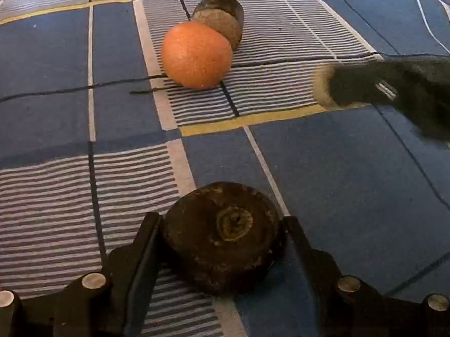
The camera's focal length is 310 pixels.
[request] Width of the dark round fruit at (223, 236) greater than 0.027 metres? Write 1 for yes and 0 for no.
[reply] 1
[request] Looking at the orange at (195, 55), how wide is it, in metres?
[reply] Best guess: 0.038 metres.
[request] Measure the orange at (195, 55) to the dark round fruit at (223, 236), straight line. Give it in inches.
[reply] Looks like 3.7 inches.
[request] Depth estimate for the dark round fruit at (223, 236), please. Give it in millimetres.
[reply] Somewhere near 101 millimetres.
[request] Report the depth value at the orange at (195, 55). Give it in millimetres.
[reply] Depth: 155 millimetres.
